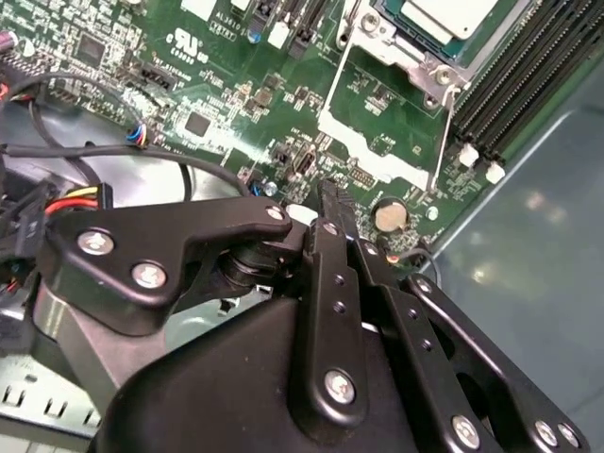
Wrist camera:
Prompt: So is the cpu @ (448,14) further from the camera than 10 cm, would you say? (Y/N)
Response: Y.

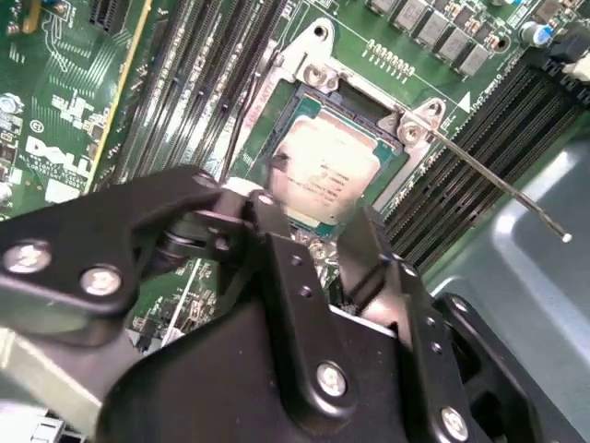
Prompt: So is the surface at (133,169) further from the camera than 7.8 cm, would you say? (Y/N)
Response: Y.

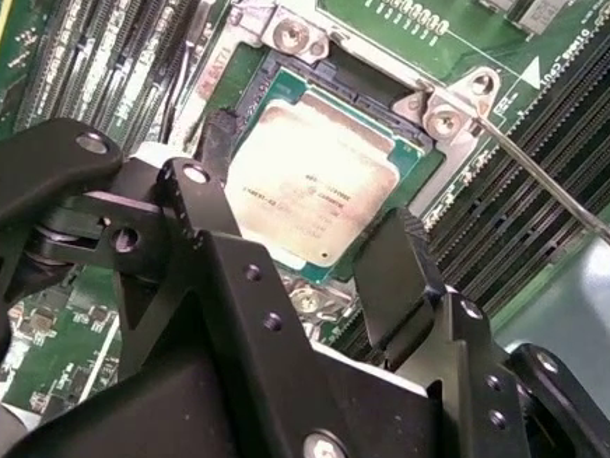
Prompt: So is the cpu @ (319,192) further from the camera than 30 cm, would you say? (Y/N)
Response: N.

